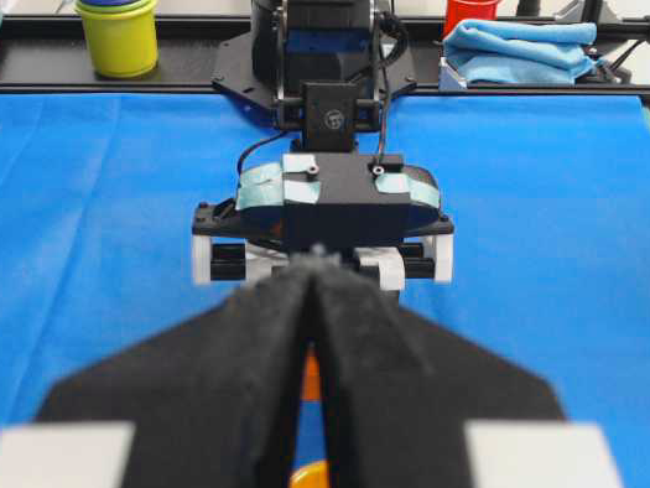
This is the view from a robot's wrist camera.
3D dist the red cup at (x=473, y=6) to the spot at pixel (x=181, y=366):
88.6 centimetres
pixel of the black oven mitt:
no black oven mitt in this image
folded blue towel in frame:
yes
nearest pick (the spot at pixel (x=175, y=404), the spot at pixel (x=514, y=312)):
the spot at pixel (x=175, y=404)
